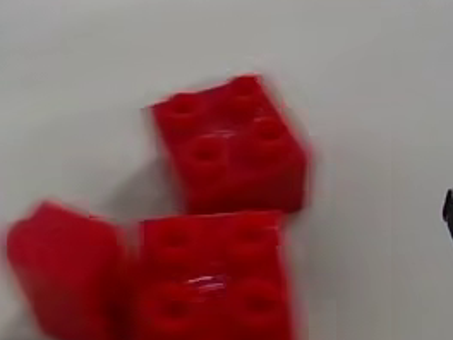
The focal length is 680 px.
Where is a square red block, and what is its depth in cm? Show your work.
Pixel: (66, 256)
Endpoints: (15, 278), (127, 285)
Span in pixels = √((127 − 15)² + (285 − 278)²) = 112 px
Physical span ≈ 2.3 cm
Distance = focal length × physical span ÷ span in pixels = 680 × 2.3 ÷ 112 = 14.0 cm
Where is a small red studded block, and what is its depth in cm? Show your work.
Pixel: (211, 318)
Endpoints: (132, 308), (291, 299)
Span in pixels = √((291 − 132)² + (308 − 299)²) = 159 px
Physical span ≈ 3.1 cm
Distance = focal length × physical span ÷ span in pixels = 680 × 3.1 ÷ 159 = 13.3 cm
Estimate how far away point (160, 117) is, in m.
0.17
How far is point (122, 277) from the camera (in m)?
0.14
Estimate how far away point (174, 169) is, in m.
0.17
